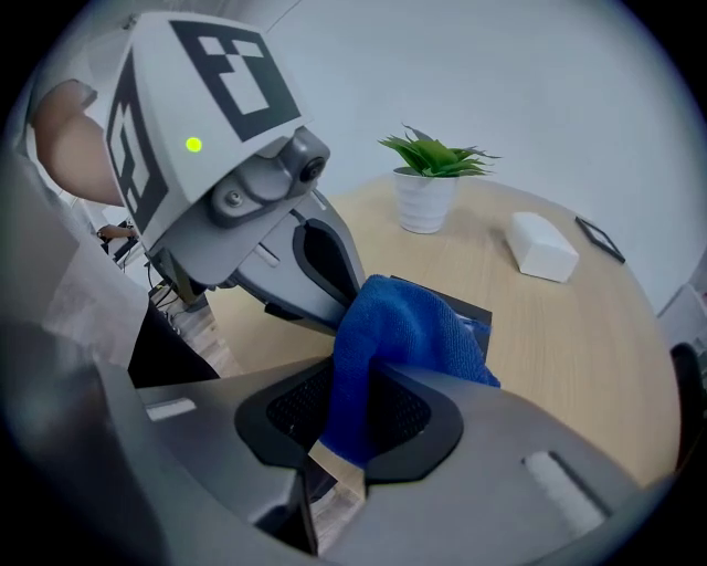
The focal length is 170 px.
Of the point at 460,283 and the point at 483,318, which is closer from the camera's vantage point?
the point at 483,318

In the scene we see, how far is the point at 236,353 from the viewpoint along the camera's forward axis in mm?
148

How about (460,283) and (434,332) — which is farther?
(460,283)

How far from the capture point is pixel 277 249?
79 millimetres

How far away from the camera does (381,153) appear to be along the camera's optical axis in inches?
32.87

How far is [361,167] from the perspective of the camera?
3.201 ft

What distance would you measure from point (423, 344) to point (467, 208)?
15.81 inches

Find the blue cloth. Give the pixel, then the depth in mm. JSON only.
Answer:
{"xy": [389, 337], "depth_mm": 102}

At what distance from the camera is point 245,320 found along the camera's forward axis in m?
0.18

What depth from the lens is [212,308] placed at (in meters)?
0.20

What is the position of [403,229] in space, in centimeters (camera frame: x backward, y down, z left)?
(-28.6, -8.8, -9.1)

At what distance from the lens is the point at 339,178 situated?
1.14m

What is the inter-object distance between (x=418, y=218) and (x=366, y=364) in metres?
0.24

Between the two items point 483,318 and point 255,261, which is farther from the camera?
point 483,318

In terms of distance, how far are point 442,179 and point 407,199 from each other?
0.199ft

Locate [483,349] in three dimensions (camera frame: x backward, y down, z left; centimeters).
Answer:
(-11.5, 6.1, -11.1)

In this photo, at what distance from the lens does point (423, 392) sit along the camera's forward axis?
57mm

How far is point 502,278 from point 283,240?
0.25 metres
